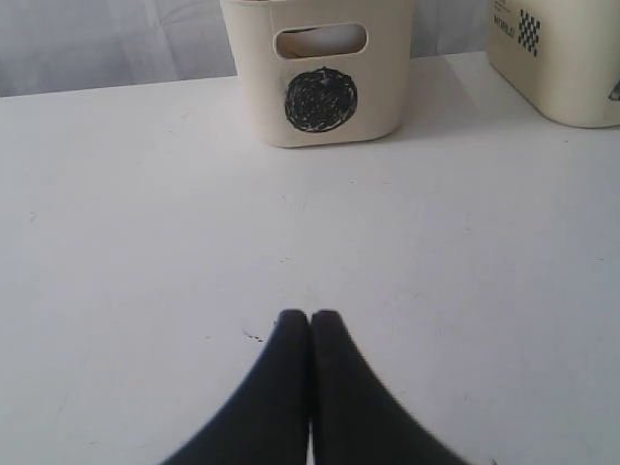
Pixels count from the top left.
<question>How far is the spot at x=344, y=393 to the spot at x=9, y=372, in mm?</question>
<answer>314 mm</answer>
<question>How far is the spot at x=156, y=228 to the spot at x=551, y=126, in mm?</question>
<answer>376 mm</answer>
<question>How far is the spot at x=229, y=267 to the spot at x=56, y=20, in mm?</question>
<answer>535 mm</answer>
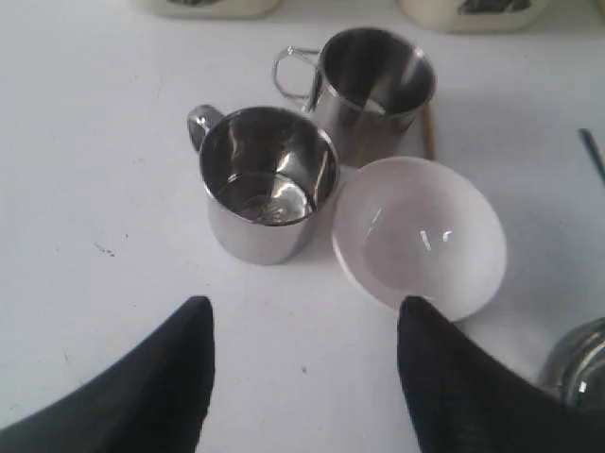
<question>How far is the spot at x=370, y=189 to the spot at x=530, y=64, in mm?</question>
<answer>263 mm</answer>
<question>How far is the spot at x=106, y=391 to the spot at x=385, y=427, in mm?</question>
<answer>249 mm</answer>
<question>How far is the spot at x=340, y=433 to the spot at x=492, y=176, in mm?</question>
<answer>242 mm</answer>
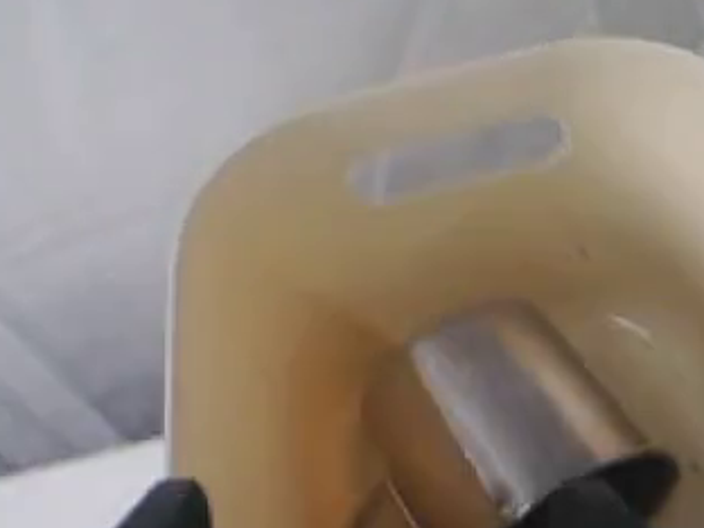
<question>How far is the spot at x=188, y=152 to the spot at x=231, y=77, in mm?</question>
<answer>42 mm</answer>
<question>How far is the spot at x=201, y=391 to the spot at x=125, y=48, in mm?</question>
<answer>138 mm</answer>
<question>How far is the spot at x=134, y=100 to the spot at x=452, y=93, in mm?</question>
<answer>125 mm</answer>
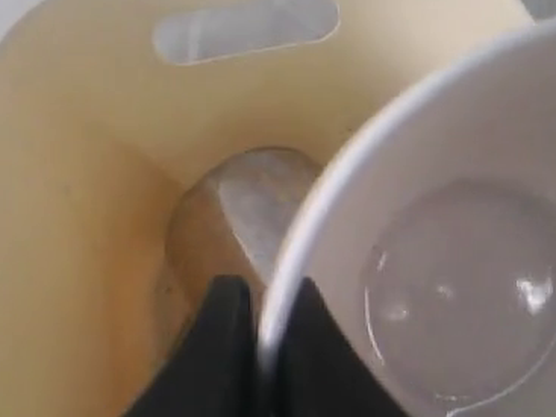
<question>How far is the spot at x=88, y=96 to the spot at x=261, y=87, in mm?</question>
<answer>83 mm</answer>
<question>How far is the spot at x=103, y=360 to the spot at x=28, y=50, in mm?</question>
<answer>118 mm</answer>
<question>How far is the spot at x=553, y=376 to the spot at x=471, y=32, in mm?</question>
<answer>134 mm</answer>
